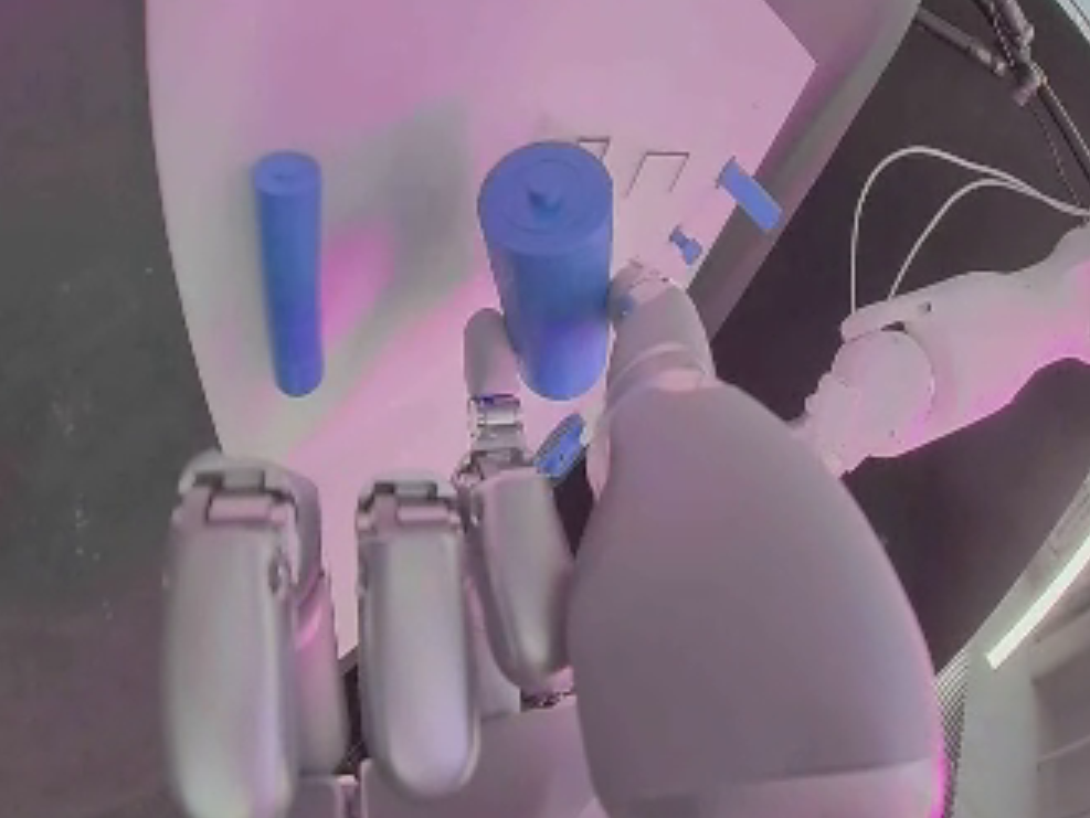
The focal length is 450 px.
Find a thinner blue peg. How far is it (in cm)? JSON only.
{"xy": [289, 266], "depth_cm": 7.9}
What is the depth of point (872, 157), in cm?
58.4
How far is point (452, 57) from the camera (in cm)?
9.2
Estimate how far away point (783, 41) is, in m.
0.217
